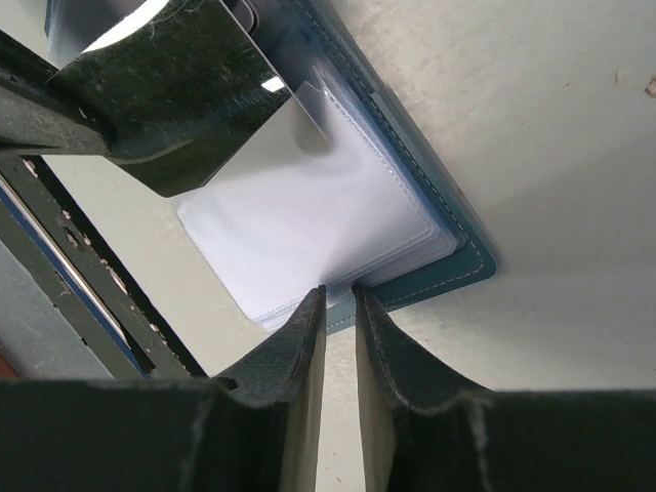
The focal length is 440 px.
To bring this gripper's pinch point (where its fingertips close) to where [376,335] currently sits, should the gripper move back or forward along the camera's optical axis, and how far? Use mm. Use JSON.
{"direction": "back", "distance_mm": 49}

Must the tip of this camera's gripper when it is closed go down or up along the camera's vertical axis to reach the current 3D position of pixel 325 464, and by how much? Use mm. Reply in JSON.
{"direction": "down", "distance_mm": 104}

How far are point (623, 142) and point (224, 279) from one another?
0.140m

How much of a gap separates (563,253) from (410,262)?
40 mm

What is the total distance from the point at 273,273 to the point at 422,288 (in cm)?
5.5

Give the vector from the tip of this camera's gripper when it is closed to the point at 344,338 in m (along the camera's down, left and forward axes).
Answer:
(0.020, -0.002, 0.025)

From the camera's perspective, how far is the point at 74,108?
0.136 meters

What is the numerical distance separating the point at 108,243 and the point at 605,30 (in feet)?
0.797

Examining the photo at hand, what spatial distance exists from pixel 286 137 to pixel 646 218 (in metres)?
0.092

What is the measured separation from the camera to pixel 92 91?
5.26 inches

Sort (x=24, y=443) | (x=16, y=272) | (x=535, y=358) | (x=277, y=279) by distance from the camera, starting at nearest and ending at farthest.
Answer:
(x=24, y=443), (x=535, y=358), (x=277, y=279), (x=16, y=272)

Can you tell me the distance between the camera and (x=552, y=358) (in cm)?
12.5

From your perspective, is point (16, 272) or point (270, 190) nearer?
point (270, 190)

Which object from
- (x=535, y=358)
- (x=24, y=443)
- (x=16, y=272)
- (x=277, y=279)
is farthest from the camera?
(x=16, y=272)

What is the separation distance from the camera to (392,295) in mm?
142

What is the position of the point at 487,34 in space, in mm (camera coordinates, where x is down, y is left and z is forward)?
(-45, -34, 92)

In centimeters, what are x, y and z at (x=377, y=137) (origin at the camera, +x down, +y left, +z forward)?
(-2.8, -1.3, 11.2)

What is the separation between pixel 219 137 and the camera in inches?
5.38

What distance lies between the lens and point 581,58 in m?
0.085

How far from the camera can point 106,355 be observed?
33.5 cm

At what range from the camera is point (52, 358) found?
440 mm

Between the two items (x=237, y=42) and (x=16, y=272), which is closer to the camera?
(x=237, y=42)

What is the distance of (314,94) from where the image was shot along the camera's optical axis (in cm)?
11.6

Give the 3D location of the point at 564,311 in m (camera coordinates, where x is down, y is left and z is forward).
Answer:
(0.017, -0.063, 0.115)

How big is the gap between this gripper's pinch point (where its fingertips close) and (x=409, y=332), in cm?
2.7

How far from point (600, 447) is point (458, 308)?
0.107 meters

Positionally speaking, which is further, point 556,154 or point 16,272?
point 16,272
